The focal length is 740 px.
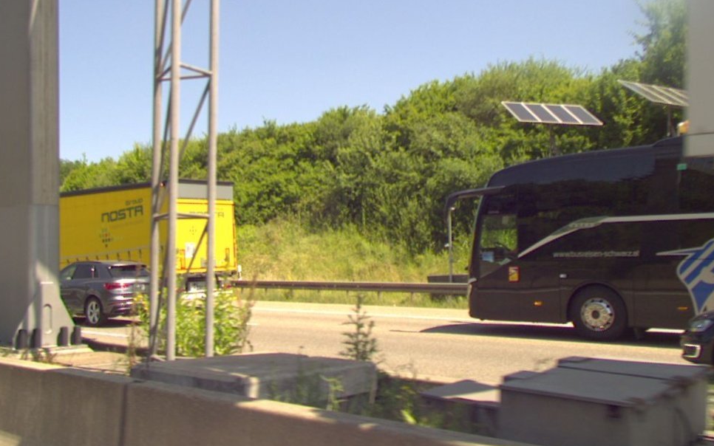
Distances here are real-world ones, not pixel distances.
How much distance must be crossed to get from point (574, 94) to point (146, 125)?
2651cm

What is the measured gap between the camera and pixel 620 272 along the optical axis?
44.5 feet

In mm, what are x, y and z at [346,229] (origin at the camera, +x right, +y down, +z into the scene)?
(-545, 291, 34197)

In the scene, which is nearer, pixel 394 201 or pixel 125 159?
pixel 394 201

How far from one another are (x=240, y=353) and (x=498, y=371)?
4568 millimetres

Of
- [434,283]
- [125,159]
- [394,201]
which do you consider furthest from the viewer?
[125,159]

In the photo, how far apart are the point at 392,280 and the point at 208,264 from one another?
23063 millimetres

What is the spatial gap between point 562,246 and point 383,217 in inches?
732

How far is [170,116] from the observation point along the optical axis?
489cm

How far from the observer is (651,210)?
523 inches

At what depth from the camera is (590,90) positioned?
29.7 metres

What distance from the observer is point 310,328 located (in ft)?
55.5

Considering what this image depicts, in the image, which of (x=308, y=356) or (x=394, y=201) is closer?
(x=308, y=356)

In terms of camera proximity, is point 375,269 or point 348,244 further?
point 348,244

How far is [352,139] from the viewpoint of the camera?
34.9 m

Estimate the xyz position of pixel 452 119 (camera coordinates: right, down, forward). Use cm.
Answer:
(404, -427, 3205)

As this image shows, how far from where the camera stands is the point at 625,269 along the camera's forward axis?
1351cm

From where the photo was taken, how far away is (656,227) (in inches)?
521

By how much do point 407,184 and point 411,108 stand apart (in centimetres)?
546

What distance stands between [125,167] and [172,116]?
160 ft

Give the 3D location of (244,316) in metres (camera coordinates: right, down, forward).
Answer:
(-0.82, 0.66, 5.32)

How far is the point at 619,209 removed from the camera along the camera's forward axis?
44.6ft

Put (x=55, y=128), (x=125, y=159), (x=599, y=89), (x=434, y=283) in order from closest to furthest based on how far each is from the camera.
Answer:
1. (x=55, y=128)
2. (x=434, y=283)
3. (x=599, y=89)
4. (x=125, y=159)
